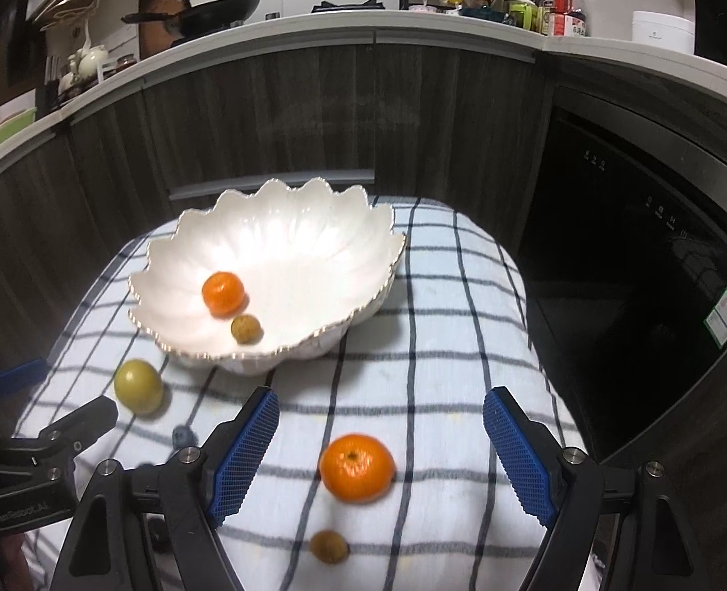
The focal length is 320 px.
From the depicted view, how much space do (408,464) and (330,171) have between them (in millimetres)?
682

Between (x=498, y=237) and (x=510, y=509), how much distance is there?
0.79 metres

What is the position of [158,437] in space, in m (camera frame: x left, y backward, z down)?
(0.176, -0.208, 0.117)

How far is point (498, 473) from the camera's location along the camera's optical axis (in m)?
0.18

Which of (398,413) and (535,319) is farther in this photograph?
(535,319)

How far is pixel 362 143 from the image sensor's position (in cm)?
67.3

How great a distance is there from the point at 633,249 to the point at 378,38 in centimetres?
61.8

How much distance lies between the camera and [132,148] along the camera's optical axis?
2.106ft

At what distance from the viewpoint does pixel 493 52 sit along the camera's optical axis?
49.2cm

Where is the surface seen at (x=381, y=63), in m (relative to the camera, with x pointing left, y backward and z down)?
(-0.031, -0.540, -0.490)

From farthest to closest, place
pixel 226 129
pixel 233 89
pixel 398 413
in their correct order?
pixel 226 129 → pixel 233 89 → pixel 398 413

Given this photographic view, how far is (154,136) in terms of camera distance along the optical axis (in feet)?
2.06

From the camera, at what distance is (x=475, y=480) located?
0.18 meters

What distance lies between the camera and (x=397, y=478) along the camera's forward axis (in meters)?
0.19

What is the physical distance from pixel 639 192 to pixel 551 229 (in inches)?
11.95

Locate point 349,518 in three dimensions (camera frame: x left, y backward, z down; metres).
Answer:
(0.011, -0.168, 0.143)

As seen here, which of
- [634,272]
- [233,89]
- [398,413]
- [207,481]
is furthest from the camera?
[233,89]

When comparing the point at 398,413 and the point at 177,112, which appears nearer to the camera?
the point at 398,413

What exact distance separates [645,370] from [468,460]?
36.5 centimetres

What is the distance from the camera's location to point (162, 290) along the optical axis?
0.29 meters

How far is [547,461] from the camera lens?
0.07 m

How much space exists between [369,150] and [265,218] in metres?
0.40

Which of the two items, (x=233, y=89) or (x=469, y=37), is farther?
(x=233, y=89)
